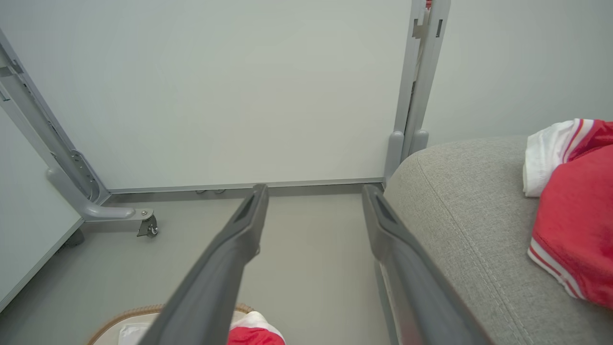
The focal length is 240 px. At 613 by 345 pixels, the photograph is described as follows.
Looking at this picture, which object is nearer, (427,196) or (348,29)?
(427,196)

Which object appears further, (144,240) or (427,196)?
(144,240)

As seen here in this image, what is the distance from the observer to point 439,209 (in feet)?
0.964

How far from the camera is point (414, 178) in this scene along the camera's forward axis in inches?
14.17

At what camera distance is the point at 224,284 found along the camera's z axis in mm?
67

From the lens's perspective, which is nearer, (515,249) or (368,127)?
(515,249)

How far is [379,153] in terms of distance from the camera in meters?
0.689

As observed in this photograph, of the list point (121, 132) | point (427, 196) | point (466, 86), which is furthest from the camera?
point (121, 132)

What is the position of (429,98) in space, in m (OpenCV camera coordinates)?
(0.318, -0.185, 0.595)

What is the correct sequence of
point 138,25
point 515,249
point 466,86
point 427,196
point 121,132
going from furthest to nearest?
point 121,132 > point 466,86 > point 138,25 > point 427,196 > point 515,249

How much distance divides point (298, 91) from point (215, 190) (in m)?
0.491

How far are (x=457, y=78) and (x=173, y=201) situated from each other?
0.948m

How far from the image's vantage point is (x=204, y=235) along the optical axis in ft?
2.300

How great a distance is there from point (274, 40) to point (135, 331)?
621 millimetres

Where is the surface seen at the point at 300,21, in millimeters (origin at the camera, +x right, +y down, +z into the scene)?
(-11, -324, 504)

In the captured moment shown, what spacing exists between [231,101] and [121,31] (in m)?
0.278

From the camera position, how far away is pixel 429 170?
346 millimetres

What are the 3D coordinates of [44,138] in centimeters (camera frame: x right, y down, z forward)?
(-70.7, -9.0, 60.8)

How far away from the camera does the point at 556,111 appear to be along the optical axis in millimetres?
600

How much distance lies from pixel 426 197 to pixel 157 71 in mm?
643

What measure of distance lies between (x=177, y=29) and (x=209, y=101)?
6.62 inches

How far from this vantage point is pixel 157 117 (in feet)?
2.082

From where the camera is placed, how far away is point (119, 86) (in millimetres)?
587
